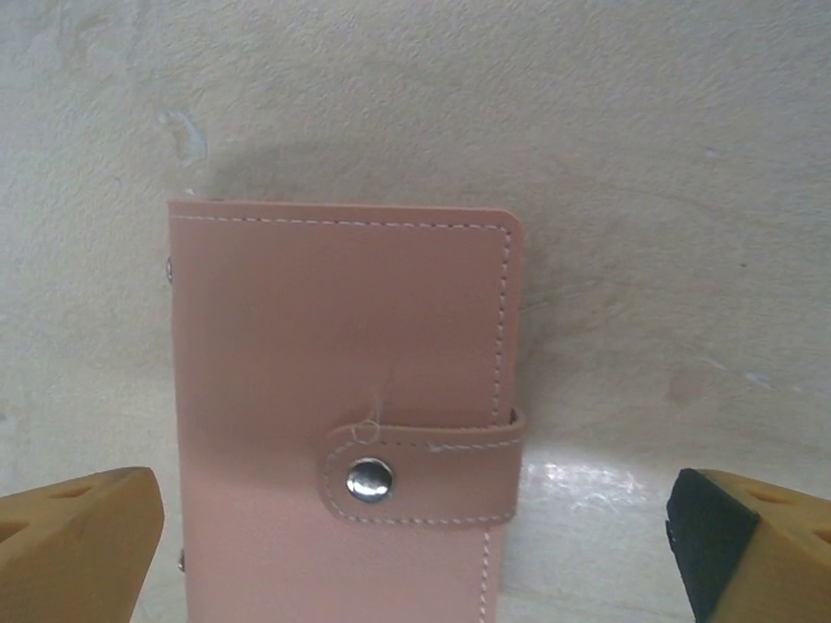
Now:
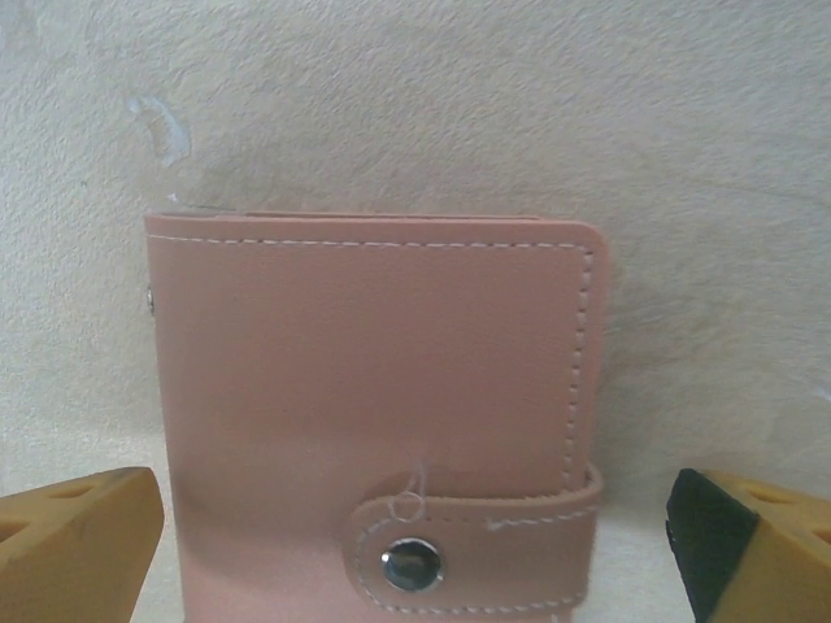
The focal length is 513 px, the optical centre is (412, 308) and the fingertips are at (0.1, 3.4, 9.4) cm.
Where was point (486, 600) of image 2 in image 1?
[429, 513]
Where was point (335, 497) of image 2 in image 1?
[309, 426]
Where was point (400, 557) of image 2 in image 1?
[361, 474]
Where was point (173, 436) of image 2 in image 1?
[182, 382]
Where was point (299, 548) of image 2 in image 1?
[280, 466]
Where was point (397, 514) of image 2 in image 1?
[359, 438]
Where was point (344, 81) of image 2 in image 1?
[331, 101]
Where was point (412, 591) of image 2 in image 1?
[369, 503]
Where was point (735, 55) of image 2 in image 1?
[629, 89]
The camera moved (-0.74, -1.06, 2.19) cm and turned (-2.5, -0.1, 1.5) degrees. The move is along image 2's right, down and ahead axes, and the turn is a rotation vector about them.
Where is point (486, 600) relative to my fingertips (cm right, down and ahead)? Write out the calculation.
Match in image 1: (429, 513)
Lens distortion: small
Corrected for the turn = (429, 513) rotated by (2.5, 0.1, -1.5) degrees = (435, 487)
Parallax in y = 487 - 600 = -113 px
Pixels from centre = 487 - 308 = 179 px
Depth = (focal length * move down - pixels from centre * move ahead) / parallax = (513 * (-1.06) - 179 * 2.19) / (-113) = (-543.78 - 392.01) / (-113) = -935.79 / (-113) = 8.3 cm
Right of the camera = (x - centre x) * depth / focal length = (486 - 412) * 8.3 / 513 = 1.2 cm
Down from the camera = (y - centre y) * depth / focal length = (600 - 308) * 8.3 / 513 = 4.7 cm
From the fingertips = (right, down, depth) - fingertips = (1.2, 4.7, 8.3) - (0.1, 3.4, 9.4) = (1.1, 1.3, -1.1) cm
Would the fingertips close on that exact spot? yes
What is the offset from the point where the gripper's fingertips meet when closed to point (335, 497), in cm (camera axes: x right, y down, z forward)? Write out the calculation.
Match in image 1: (309, 426)
Lens distortion: small
Corrected for the turn = (309, 426) rotated by (2.5, 0.1, -1.5) degrees = (314, 405)
Parallax in y = 405 - 497 = -92 px
Pixels from centre = 405 - 308 = 97 px
Depth = (focal length * move down - pixels from centre * move ahead) / parallax = (513 * (-1.06) - 97 * 2.19) / (-92) = (-543.78 - 212.43) / (-92) = -756.21 / (-92) = 8.2 cm
Right of the camera = (x - centre x) * depth / focal length = (335 - 412) * 8.2 / 513 = -1.2 cm
Down from the camera = (y - centre y) * depth / focal length = (497 - 308) * 8.2 / 513 = 3.0 cm
From the fingertips = (right, down, depth) - fingertips = (-1.2, 3.0, 8.2) - (0.1, 3.4, 9.4) = (-1.3, -0.4, -1.2) cm
Would the fingertips close on that exact spot? yes
